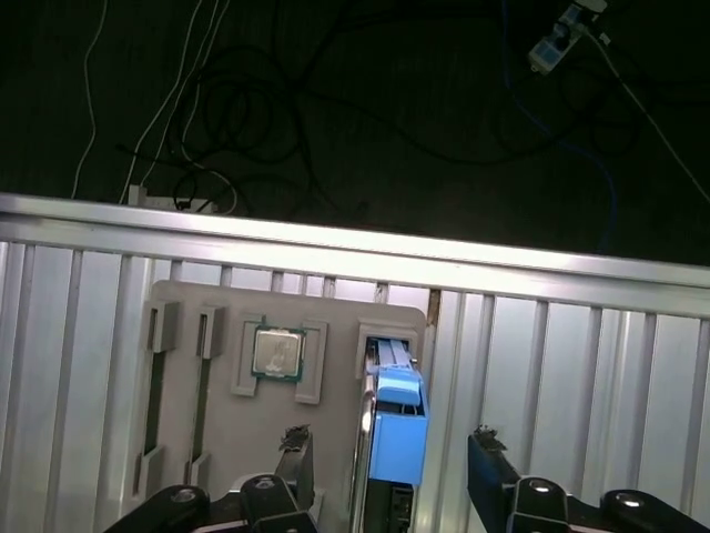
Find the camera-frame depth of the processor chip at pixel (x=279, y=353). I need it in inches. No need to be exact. 12 inches
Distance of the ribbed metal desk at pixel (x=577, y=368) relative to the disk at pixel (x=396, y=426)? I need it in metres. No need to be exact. 0.21 metres
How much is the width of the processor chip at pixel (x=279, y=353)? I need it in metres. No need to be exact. 0.04 metres
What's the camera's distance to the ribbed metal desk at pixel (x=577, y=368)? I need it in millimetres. 324 millimetres
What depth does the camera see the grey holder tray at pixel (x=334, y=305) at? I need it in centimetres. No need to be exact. 32 centimetres
